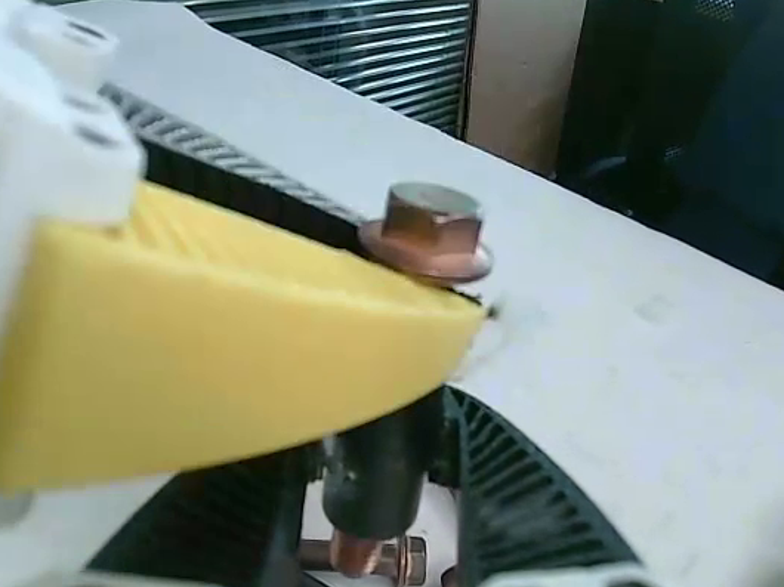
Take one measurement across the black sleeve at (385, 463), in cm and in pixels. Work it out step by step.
True size ≈ 1.9 cm
Edge pixels: (326, 459), (429, 466)
Apparent size = √((429 - 326)² + (466 - 459)²) = 103 px
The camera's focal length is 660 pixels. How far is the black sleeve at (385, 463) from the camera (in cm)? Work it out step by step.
Depth = focal length × true size / apparent size = 660 × 1.9 / 103 = 12.2 cm
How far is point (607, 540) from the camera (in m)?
0.088
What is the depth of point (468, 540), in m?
0.089
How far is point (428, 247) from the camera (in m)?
0.100
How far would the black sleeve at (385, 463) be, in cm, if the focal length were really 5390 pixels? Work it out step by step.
Depth = focal length × true size / apparent size = 5390 × 1.9 / 103 = 99.4 cm
